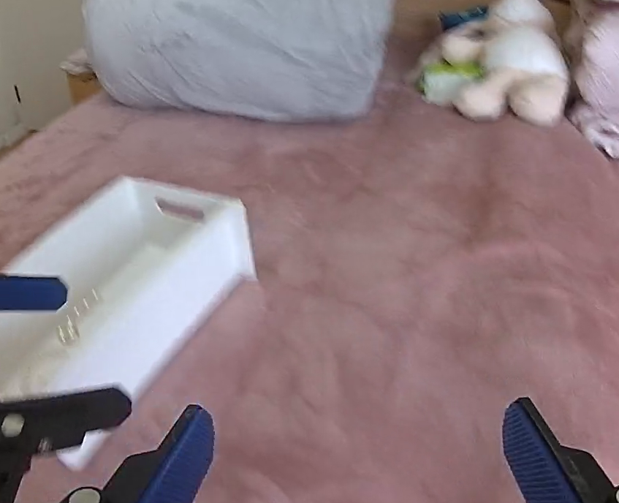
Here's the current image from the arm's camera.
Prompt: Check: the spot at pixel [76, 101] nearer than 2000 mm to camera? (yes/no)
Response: Yes.

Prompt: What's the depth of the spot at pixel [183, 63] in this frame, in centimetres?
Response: 71.5 cm.

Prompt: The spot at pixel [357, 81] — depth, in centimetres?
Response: 69.7 cm.

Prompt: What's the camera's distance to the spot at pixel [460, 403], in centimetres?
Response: 33.3 cm.

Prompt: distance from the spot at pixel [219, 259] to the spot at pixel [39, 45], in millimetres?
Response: 2232 mm.

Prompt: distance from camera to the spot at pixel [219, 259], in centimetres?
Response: 44.6 cm.

